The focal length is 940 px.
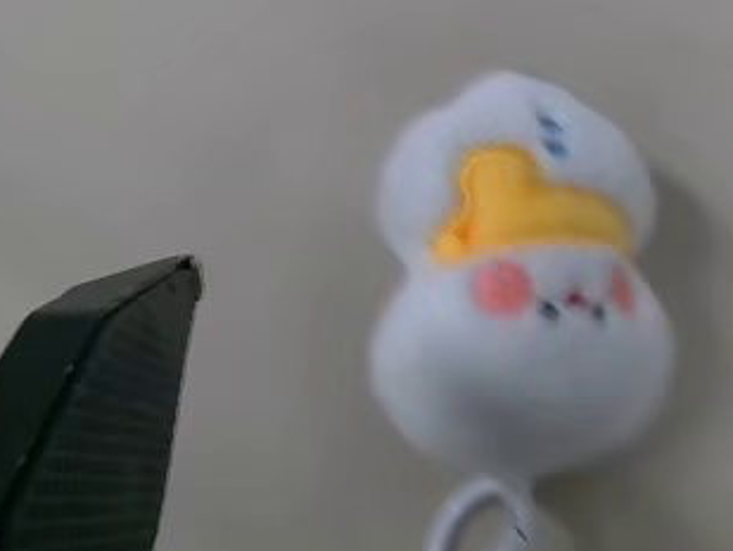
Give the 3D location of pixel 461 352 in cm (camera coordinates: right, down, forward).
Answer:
(1.5, 1.2, 14.8)

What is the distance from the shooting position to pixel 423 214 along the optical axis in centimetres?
16.3

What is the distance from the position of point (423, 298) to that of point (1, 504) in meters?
0.10

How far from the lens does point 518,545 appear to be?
0.531ft

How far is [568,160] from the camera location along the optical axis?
155mm

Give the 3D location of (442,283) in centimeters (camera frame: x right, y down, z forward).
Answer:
(1.2, 0.1, 15.2)

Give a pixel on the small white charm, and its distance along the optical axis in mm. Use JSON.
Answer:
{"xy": [520, 279], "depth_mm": 146}

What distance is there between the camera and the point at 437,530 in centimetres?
16.3

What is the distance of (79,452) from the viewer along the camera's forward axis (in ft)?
0.24

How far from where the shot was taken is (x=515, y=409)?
0.15 meters

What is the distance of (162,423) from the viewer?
0.09 metres

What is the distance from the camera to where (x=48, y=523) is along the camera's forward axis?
0.222ft
